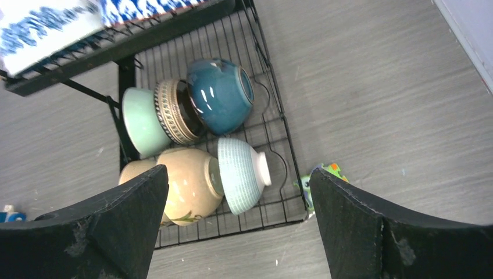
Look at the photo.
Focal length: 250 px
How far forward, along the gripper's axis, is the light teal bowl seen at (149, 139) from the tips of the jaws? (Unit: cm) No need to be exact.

Roughly 17 centimeters.

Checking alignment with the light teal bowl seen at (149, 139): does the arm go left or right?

Left.

